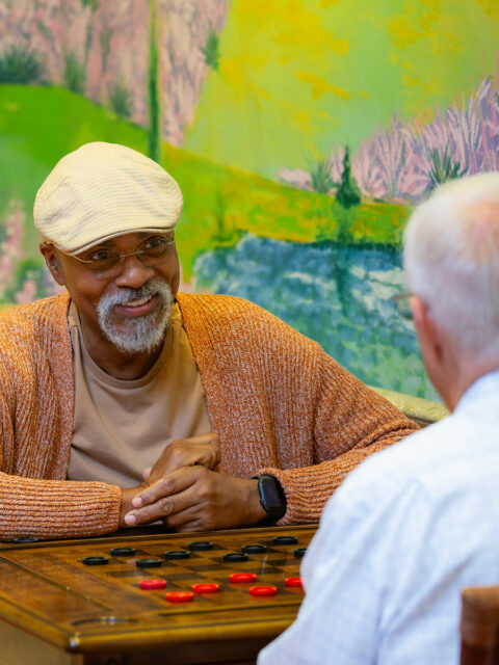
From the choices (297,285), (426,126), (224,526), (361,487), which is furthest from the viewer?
(297,285)

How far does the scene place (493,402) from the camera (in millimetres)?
1468

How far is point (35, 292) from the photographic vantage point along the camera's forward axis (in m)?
5.52

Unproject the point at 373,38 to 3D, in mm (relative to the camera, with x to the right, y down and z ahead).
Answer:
(448, -1059, 4031)

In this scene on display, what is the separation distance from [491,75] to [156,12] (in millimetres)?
2297

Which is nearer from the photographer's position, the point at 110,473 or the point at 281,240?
the point at 110,473

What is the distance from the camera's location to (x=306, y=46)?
4430mm

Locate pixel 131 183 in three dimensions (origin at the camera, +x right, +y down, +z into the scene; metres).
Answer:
(-0.32, -0.40, 3.03)

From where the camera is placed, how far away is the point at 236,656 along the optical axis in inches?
73.1

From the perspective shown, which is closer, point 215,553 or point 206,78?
point 215,553

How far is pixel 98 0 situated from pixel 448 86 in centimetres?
249

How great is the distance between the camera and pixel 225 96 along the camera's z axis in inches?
196

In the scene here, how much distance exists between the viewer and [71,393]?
3.06m

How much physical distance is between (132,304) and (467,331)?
1.64m

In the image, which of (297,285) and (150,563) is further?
(297,285)

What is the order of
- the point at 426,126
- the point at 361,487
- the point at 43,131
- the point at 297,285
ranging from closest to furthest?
the point at 361,487
the point at 426,126
the point at 297,285
the point at 43,131

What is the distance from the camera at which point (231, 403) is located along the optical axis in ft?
10.5

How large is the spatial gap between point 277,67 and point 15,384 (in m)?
2.19

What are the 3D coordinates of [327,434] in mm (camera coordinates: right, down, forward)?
(228, 298, 3254)

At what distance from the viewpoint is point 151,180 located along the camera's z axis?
10.0 ft

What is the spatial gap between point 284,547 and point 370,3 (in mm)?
2317

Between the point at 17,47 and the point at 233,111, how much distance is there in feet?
4.00

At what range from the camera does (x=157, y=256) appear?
3025 millimetres
